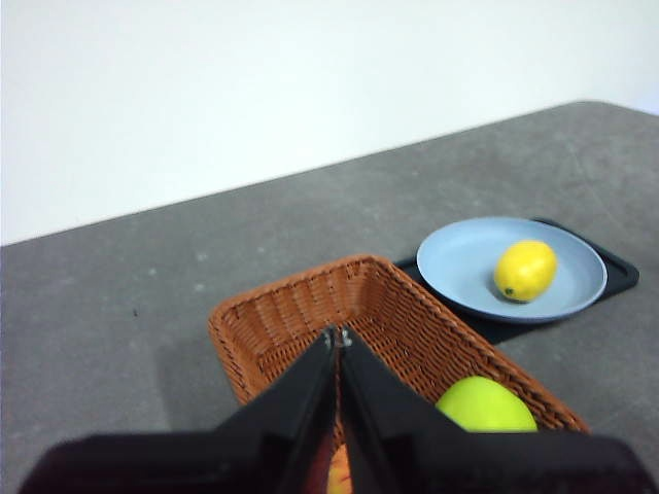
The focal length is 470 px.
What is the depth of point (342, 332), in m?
0.128
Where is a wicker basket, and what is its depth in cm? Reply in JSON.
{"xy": [262, 328], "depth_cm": 46.6}
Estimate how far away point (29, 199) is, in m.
0.689
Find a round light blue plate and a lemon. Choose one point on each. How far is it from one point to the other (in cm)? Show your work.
Round light blue plate: at (458, 256), depth ≈ 57.6 cm
Lemon: at (525, 272), depth ≈ 48.1 cm
Difference in the image plane ≈ 4.6 cm
Depth difference = 57.6 - 48.1 = 9.5 cm
Total distance = √(difference in the image plane² + depth difference²) = √(4.6² + 9.5²) = 10.6 cm
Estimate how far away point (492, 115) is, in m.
0.982
